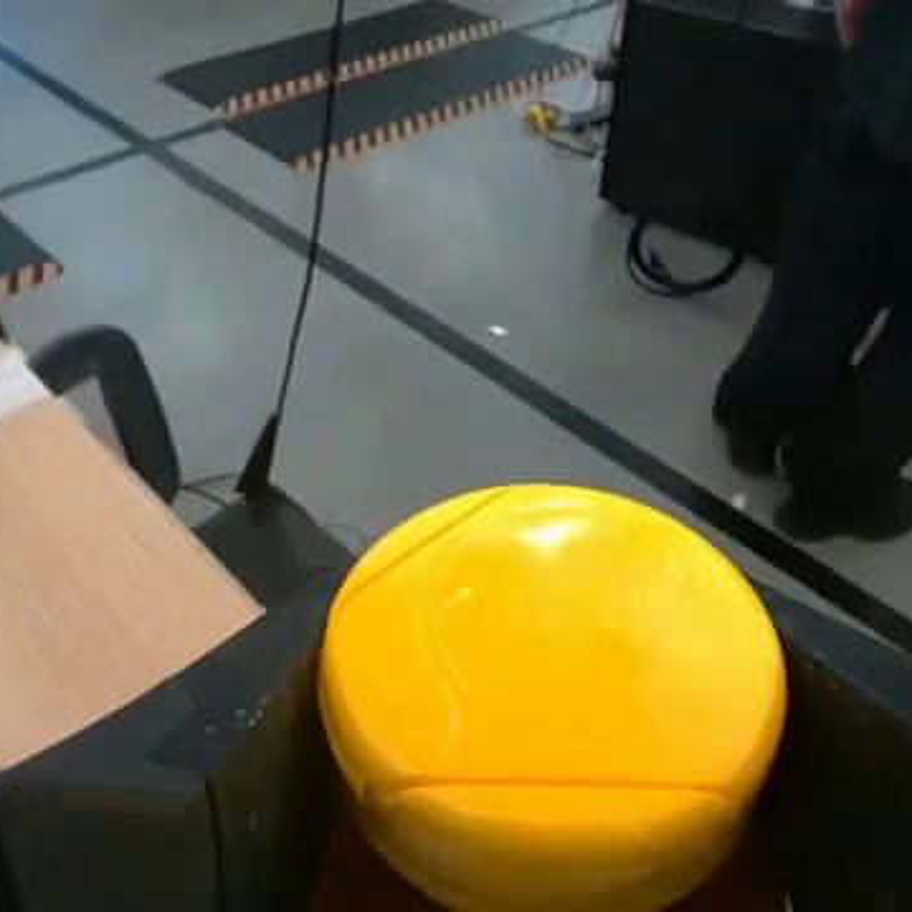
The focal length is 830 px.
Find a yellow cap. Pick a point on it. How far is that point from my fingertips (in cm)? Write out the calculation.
Where the fingertips would meet: pixel (543, 599), depth ≈ 10.9 cm
Yellow cap: pixel (556, 662), depth ≈ 7.8 cm
Ahead = object depth − fingertip depth = 7.8 − 10.9 = -3.1 cm
Right of the fingertips ≈ -0.2 cm
Down from the fingertips ≈ 0.1 cm
Total distance = √(ahead² + right² + down²) = √((-3.1)² + (-0.2)² + 0.1²) = 3.1 cm
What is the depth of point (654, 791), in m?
0.071
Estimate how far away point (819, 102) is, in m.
1.851
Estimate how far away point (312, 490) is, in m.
1.614
